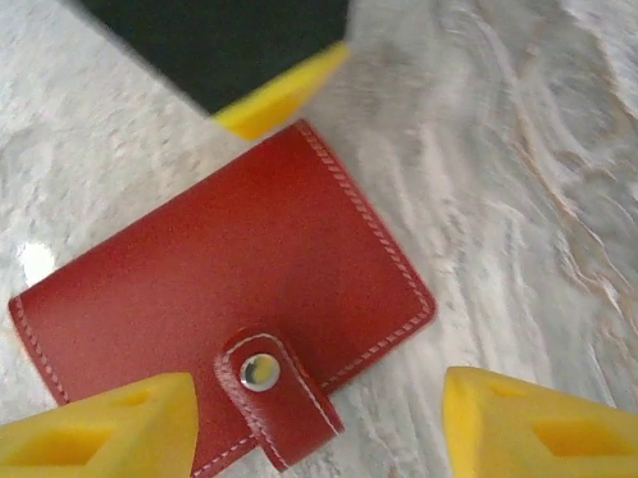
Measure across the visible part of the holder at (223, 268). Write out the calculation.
Actual size: about 8.2 cm
Edges: (156, 209), (310, 453)
Size in the image = sqrt((310 - 156)^2 + (453 - 209)^2) = 289 px
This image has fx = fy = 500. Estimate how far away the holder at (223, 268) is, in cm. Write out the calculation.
Depth = focal length * actual size / size in the image = 500 * 8.2 / 289 = 14.2 cm
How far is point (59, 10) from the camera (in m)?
0.186
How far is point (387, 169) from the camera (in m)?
0.172
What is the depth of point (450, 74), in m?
0.181
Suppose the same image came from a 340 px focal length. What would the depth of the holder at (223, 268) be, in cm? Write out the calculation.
Depth = focal length * actual size / size in the image = 340 * 8.2 / 289 = 9.6 cm
